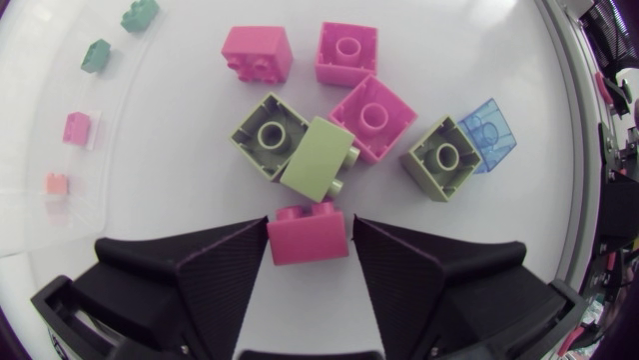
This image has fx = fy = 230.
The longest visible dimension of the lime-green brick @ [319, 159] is 32 mm.
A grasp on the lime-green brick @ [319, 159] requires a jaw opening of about 19 mm.
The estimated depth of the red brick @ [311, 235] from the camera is 92 mm.
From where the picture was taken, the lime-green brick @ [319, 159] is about 92 mm away.
